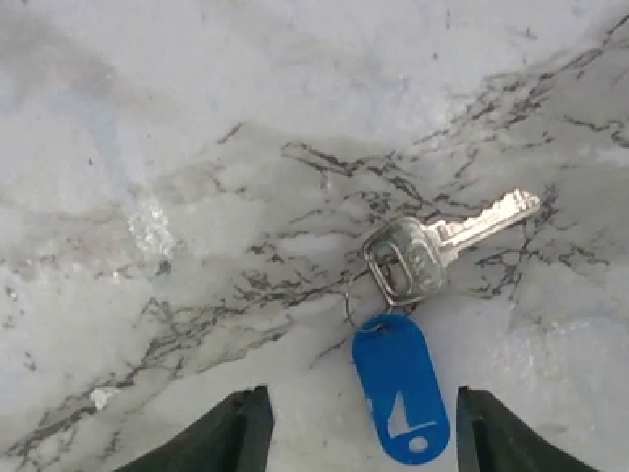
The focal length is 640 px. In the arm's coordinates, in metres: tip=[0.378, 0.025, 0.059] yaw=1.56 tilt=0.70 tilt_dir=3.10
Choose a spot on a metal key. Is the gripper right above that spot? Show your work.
Metal key: at (447, 243)
Spot straight below the gripper: (366, 368)
Gap right in the image ≈ 0.024 m
Gap up in the image ≈ 0.035 m
Image right, in the arm's axes = (cos(yaw), sin(yaw)) = (cos(1.56), sin(1.56)) = (0.011, 1.000)
Image up, in the arm's axes = (-sin(yaw), cos(yaw)) = (-1.000, 0.011)
Move = gap right × image right + gap up × image up = 0.024 × (0.011, 1.000) + 0.035 × (-1.000, 0.011) = (-0.035, 0.024) m
Target = tip + move = (0.378, 0.025) + (-0.035, 0.024) = (0.343, 0.049) m
Length of the move = √((-0.035)² + 0.024²) = 0.042 m
Lined up (within 0.02 m)? 0.042 ≥ 0.02, so no
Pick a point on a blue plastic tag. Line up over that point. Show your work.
Blue plastic tag: at (400, 385)
Spot straight below the gripper: (366, 368)
Gap right in the image ≈ 0.009 m
Gap up in the image ≈ -0.005 m
Image right, in the arm's axes = (cos(yaw), sin(yaw)) = (cos(1.56), sin(1.56)) = (0.011, 1.000)
Image up, in the arm's axes = (-sin(yaw), cos(yaw)) = (-1.000, 0.011)
Move = gap right × image right + gap up × image up = 0.009 × (0.011, 1.000) + (-0.005) × (-1.000, 0.011) = (0.005, 0.009) m
Target = tip + move = (0.378, 0.025) + (0.005, 0.009) = (0.383, 0.034) m
Length of the move = √(0.005² + 0.009²) = 0.010 m
Lined up to begin with (within 0.02 m)? 0.010 < 0.02, so yes
